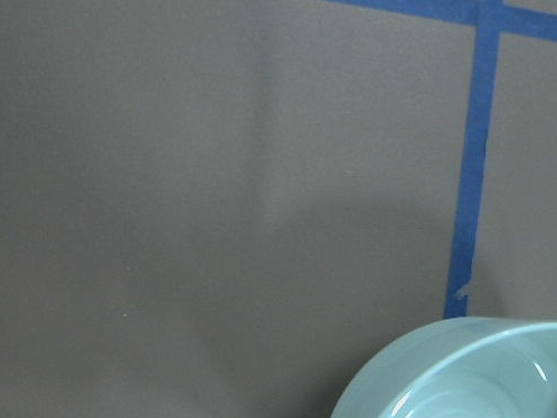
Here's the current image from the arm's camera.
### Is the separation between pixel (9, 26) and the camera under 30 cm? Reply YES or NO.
YES.

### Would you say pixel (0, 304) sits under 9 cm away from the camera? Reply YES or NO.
NO.

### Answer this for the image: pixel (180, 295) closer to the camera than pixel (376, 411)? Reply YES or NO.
NO.

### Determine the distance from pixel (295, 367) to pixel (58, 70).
12.7 cm.

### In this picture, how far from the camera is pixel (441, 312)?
19.5 cm.

